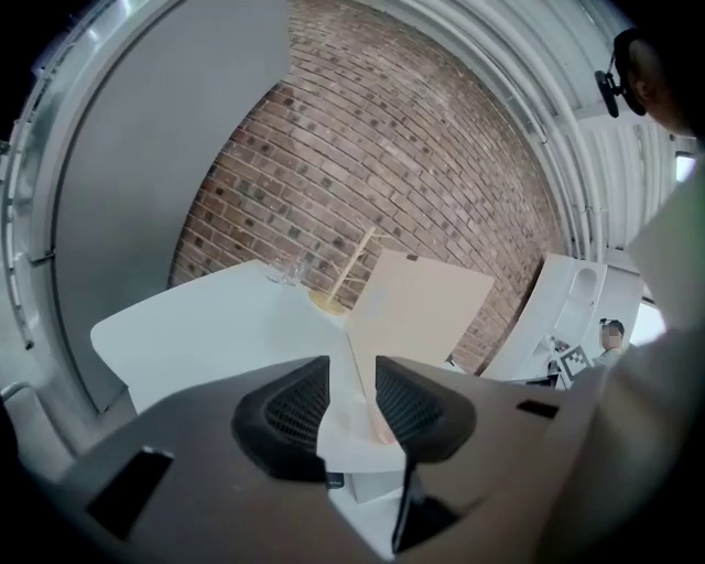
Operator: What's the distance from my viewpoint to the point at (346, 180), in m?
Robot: around 0.618 m
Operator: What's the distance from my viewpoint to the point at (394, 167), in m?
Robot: around 0.638 m
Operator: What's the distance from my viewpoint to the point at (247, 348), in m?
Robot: around 0.237 m
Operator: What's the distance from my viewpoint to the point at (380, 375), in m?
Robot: around 0.096 m
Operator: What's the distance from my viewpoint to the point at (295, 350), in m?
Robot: around 0.306 m
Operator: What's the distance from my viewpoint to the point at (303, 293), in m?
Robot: around 0.607 m
